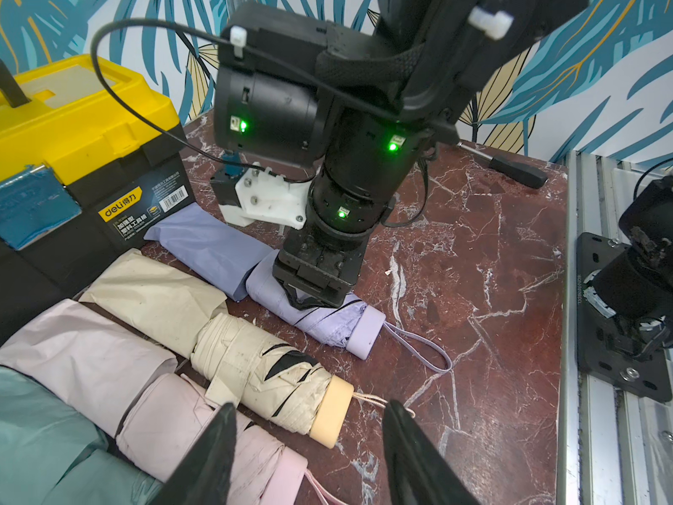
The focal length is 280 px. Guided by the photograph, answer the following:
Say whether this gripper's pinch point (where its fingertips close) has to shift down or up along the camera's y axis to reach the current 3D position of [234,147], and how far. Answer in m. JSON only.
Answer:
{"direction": "up", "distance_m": 0.109}

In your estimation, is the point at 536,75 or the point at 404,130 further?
the point at 536,75

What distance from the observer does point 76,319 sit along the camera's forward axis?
298mm

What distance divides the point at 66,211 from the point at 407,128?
1.110 feet

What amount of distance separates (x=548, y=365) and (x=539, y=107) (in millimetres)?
441

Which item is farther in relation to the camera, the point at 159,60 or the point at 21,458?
the point at 159,60

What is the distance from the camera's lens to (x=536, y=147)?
59.2 centimetres

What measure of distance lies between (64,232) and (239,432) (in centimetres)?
27.6

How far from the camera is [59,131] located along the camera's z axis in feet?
0.809

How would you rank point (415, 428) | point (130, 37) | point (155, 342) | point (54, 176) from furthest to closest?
point (130, 37), point (155, 342), point (54, 176), point (415, 428)

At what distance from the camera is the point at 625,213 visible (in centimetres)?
30.6

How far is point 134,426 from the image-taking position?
0.220 metres

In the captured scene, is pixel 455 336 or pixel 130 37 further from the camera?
pixel 130 37

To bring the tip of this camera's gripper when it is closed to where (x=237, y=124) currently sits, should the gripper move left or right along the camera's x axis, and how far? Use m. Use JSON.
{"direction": "left", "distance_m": 0.046}

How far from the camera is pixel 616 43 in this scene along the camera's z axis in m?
0.452

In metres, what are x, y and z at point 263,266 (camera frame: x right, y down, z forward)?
(-0.088, 0.016, 0.333)

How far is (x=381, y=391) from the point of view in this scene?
0.968 ft

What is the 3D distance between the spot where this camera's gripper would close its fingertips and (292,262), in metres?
0.139

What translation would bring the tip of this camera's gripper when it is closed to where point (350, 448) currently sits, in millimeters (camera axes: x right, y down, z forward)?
(21, 119, 168)

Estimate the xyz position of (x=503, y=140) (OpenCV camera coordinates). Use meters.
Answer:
(0.333, -0.212, 0.606)

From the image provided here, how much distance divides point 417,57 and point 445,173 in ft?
1.365

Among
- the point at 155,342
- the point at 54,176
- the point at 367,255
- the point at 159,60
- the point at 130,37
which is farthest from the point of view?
the point at 159,60

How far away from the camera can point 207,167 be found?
50.0 centimetres

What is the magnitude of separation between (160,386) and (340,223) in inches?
8.41

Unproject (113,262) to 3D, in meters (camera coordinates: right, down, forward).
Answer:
(-0.301, 0.013, 0.352)

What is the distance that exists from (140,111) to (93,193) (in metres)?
0.100

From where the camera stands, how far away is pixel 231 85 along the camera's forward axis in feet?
0.464
